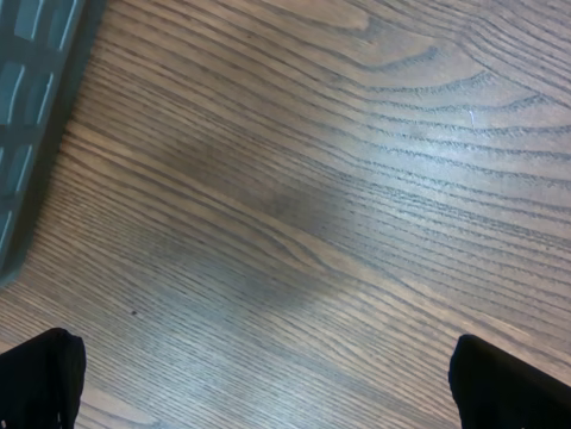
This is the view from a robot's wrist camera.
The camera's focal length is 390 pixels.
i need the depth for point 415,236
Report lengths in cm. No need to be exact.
23cm

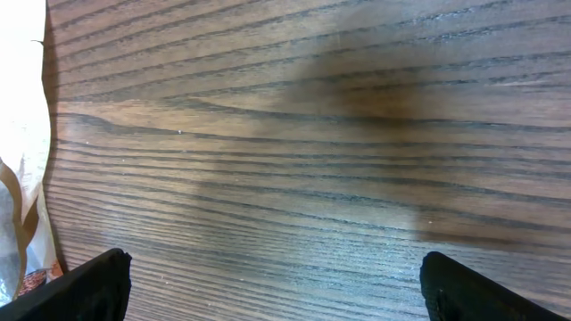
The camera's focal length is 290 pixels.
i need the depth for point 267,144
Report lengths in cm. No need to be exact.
12cm

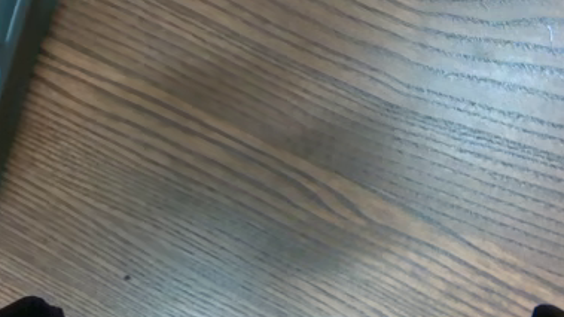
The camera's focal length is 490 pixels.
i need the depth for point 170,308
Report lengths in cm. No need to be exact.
25cm

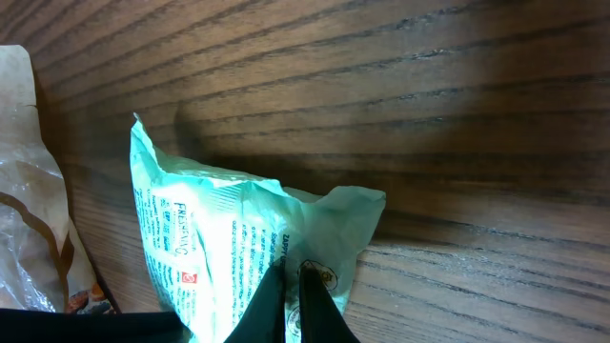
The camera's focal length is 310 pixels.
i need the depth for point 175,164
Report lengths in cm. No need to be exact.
10cm

